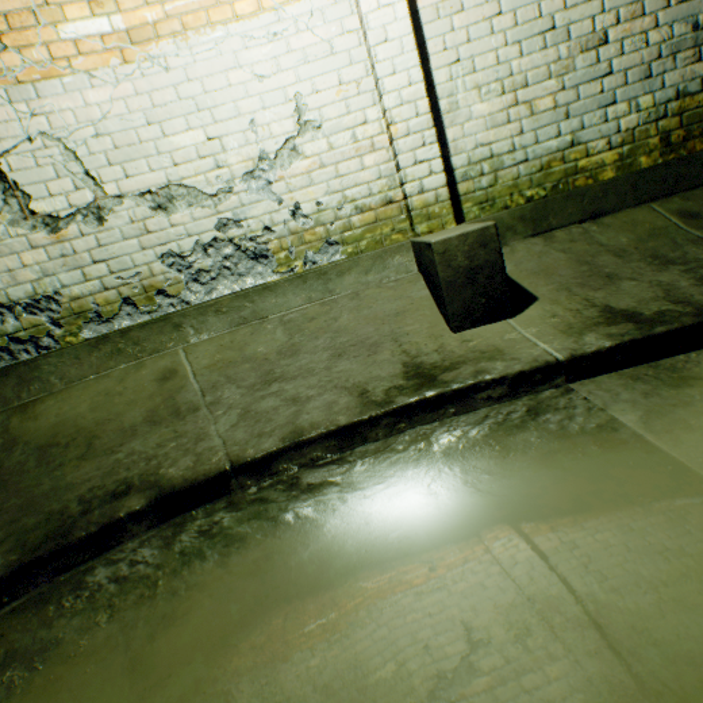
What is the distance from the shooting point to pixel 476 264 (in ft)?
7.71

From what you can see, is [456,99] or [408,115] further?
[456,99]

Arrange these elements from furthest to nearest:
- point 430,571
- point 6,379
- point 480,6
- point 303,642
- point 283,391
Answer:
point 480,6 → point 6,379 → point 283,391 → point 430,571 → point 303,642

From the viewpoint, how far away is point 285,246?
10.1 feet

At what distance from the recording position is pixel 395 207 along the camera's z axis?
122 inches

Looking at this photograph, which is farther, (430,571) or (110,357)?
(110,357)

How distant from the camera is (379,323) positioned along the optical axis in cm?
274

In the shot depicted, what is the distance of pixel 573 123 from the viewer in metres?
2.99

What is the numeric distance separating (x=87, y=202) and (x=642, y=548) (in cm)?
323

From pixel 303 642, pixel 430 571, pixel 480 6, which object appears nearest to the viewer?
pixel 303 642

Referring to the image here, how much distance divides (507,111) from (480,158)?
337 mm

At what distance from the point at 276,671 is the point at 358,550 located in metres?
0.38

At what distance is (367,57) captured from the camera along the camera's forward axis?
2833 millimetres

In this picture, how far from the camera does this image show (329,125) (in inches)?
115

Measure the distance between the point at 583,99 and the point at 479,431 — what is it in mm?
2578

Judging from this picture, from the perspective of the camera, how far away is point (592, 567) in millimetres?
1026

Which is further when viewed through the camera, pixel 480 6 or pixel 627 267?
pixel 480 6

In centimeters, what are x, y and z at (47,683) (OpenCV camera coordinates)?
(-80, 87, 111)

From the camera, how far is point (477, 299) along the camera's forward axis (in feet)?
7.87

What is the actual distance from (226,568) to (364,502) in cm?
49

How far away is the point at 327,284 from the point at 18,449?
208 cm

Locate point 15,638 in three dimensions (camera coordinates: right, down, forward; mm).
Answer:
(-1040, 886, 1307)

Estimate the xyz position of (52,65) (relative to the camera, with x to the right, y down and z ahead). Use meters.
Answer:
(-1.83, -1.74, 2.51)
